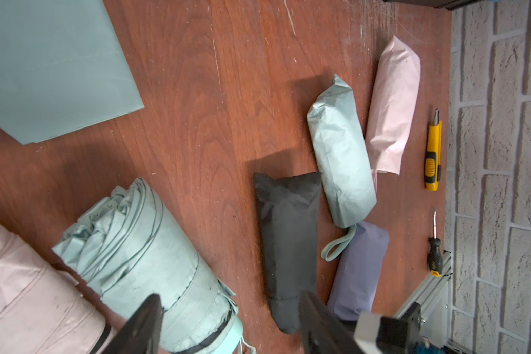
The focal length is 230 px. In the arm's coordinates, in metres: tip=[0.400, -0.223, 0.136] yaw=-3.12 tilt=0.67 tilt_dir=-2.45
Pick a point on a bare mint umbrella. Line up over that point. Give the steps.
Bare mint umbrella: pixel (152, 260)
Spot straight below the gripper: (175, 240)
Offset right in the picture: about -0.017 m
Offset up in the picture: about -0.007 m
Picture right, in the arm's axes = (cos(yaw), sin(yaw)) = (cos(-3.12), sin(-3.12)) = (-1.000, -0.022)
Picture up, in the arm's axes = (-sin(yaw), cos(yaw)) = (0.022, -1.000)
Move = offset right * picture right + offset up * picture up = -0.017 * (-1.000, -0.022) + (-0.007) * (0.022, -1.000) = (0.017, 0.007) m
New position = tip + move = (0.400, -0.223) + (0.017, 0.007) = (0.417, -0.216) m
Distance to move = sqrt(0.017^2 + 0.007^2) = 0.018 m
Lined up to begin with (within 0.02 m)? 0.018 < 0.02, so yes
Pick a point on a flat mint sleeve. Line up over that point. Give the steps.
Flat mint sleeve: pixel (25, 45)
Spot straight below the gripper: (175, 240)
Offset right in the picture: about -0.077 m
Offset up in the picture: about 0.117 m
Picture right, in the arm's axes = (cos(yaw), sin(yaw)) = (cos(-3.12), sin(-3.12)) = (-1.000, -0.022)
Picture up, in the arm's axes = (-sin(yaw), cos(yaw)) = (0.022, -1.000)
Move = offset right * picture right + offset up * picture up = -0.077 * (-1.000, -0.022) + 0.117 * (0.022, -1.000) = (0.080, -0.115) m
New position = tip + move = (0.400, -0.223) + (0.080, -0.115) = (0.480, -0.338) m
Distance to move = sqrt(0.080^2 + (-0.115)^2) = 0.140 m
Lined up to begin with (within 0.02 m)? 0.140 >= 0.02, so no
